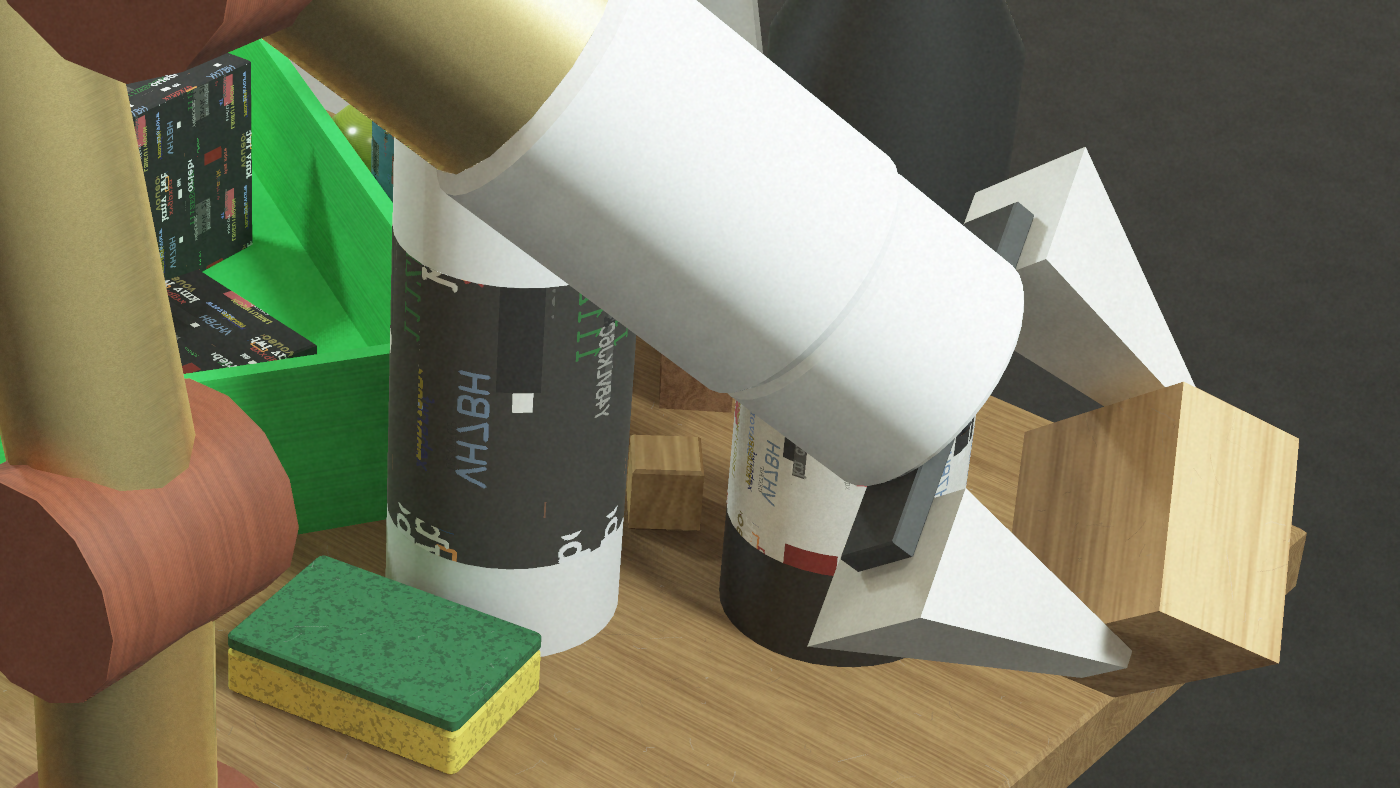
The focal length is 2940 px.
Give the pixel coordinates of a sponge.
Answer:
[385, 663]

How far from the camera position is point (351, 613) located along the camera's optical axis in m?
1.049

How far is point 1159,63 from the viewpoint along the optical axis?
12.529ft

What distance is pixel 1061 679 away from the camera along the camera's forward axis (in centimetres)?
108.8

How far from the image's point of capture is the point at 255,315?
1.223m

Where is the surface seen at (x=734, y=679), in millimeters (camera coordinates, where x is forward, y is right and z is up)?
(1074, 13, -104)

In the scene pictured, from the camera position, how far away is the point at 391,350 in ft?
3.432

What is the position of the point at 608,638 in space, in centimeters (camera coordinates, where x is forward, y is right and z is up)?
(109.0, -3.4, -9.1)

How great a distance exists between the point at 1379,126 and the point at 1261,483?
10.395ft

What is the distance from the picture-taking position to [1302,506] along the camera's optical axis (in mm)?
2906

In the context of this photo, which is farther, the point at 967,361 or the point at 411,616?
the point at 411,616

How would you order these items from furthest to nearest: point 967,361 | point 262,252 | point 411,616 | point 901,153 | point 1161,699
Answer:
point 262,252 > point 1161,699 > point 411,616 > point 901,153 > point 967,361

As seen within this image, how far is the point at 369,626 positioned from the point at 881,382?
0.489 meters

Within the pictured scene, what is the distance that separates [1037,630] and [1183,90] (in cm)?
322.3

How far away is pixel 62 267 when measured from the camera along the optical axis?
807mm

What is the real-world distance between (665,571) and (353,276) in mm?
222

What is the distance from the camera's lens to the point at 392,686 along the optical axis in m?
1.013

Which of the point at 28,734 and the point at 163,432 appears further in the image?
the point at 28,734
